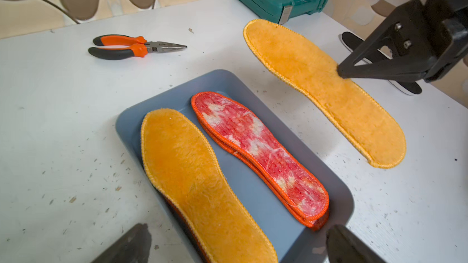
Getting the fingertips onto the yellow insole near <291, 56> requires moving 0.066 m right, 0.057 m up and 0.188 m forward.
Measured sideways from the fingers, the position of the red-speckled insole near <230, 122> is 0.014 m left.
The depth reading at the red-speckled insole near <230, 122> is 0.276 m.
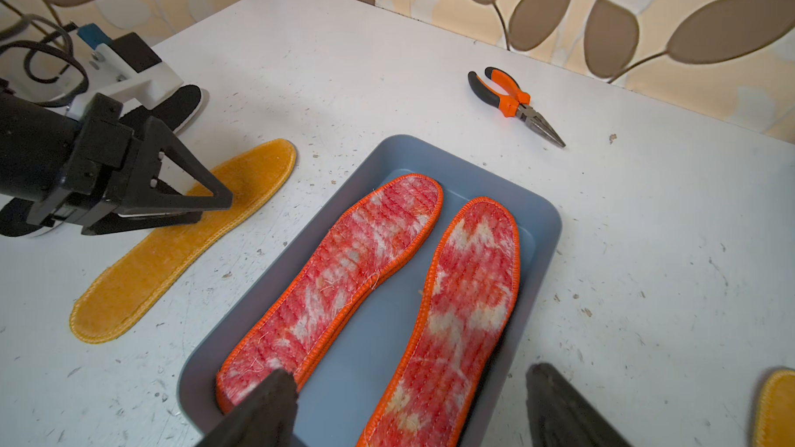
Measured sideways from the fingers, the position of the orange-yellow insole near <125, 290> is 0.247 m left.
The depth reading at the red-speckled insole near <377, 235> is 0.270 m.
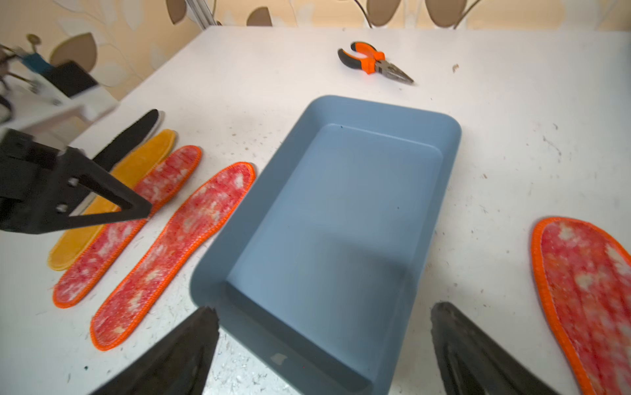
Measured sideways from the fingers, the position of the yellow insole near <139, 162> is 0.309 m left.
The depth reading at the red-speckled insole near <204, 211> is 0.287 m.
